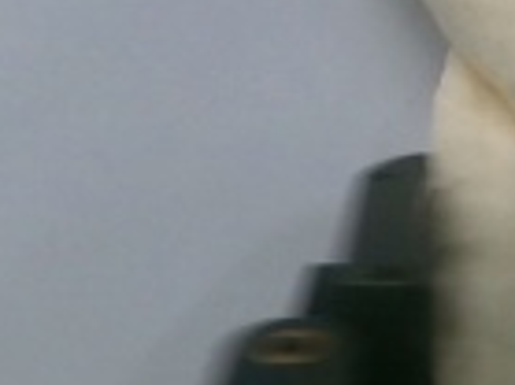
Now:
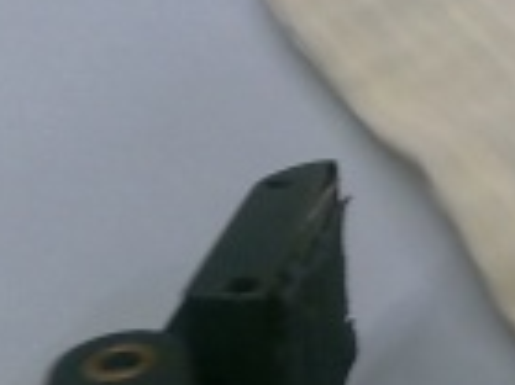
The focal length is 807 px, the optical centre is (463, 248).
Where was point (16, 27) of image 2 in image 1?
out of view
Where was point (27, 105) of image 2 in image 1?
out of view
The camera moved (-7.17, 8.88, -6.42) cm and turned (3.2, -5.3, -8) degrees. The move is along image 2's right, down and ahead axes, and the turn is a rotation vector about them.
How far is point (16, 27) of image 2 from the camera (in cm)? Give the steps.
In image 1: out of view, so can't triangulate
Depth ≈ 15.9 cm
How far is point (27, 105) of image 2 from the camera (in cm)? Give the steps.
In image 1: out of view, so can't triangulate
Depth ≈ 15.1 cm
